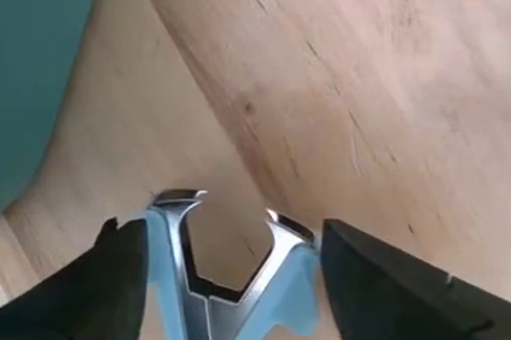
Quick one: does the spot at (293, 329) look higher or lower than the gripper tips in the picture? Lower.
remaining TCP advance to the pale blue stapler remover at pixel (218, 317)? 0.8 cm.
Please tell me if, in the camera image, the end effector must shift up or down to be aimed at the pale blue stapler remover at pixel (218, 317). Down.
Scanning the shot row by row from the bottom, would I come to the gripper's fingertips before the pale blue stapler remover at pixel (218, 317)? No.
